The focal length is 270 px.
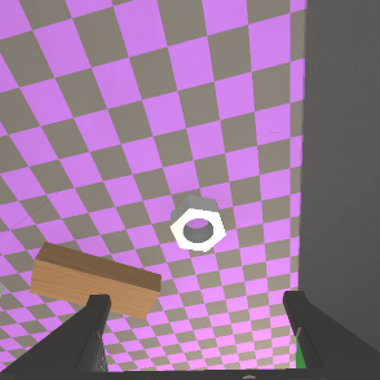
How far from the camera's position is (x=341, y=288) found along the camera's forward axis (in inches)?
59.32

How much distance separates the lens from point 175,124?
191 mm

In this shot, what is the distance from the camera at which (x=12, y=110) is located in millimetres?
183

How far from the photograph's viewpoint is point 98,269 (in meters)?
0.229

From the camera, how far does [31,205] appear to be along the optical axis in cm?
21.5

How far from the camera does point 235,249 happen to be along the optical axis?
0.797 ft
